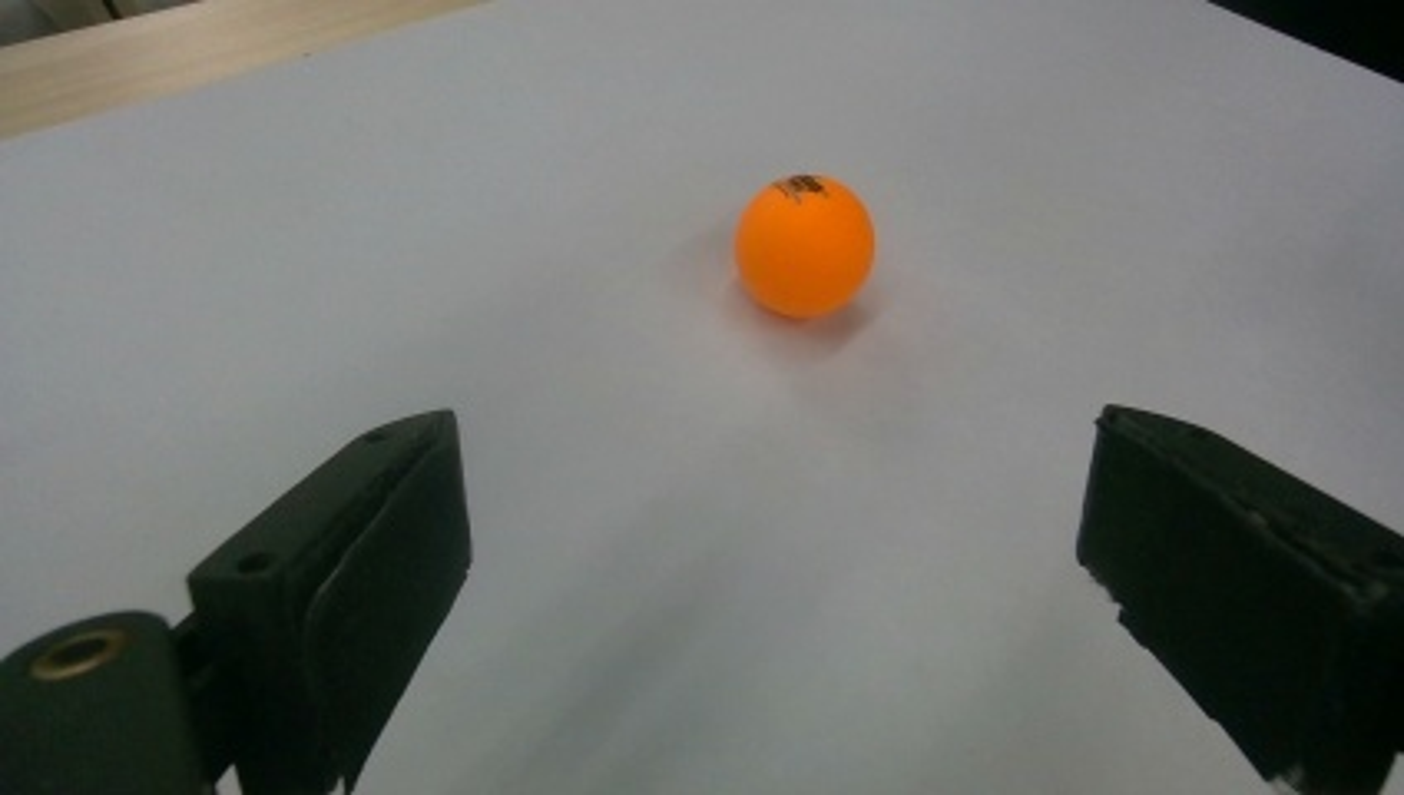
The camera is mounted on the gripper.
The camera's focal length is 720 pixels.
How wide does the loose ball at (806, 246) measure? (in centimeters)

3.7cm.

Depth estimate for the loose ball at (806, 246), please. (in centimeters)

19.2cm.

